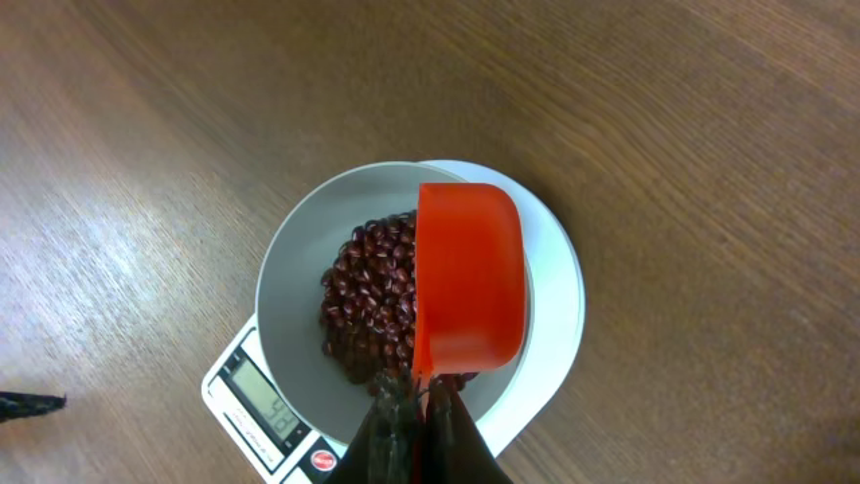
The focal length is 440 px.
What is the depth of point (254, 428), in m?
0.256
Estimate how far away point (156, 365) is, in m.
0.298
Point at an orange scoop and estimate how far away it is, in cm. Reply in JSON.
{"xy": [470, 257], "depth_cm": 10.3}
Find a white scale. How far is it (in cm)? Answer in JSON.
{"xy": [293, 456], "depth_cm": 24.7}
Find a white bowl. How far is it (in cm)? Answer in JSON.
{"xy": [371, 192], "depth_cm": 20.8}
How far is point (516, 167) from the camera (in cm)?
26.6
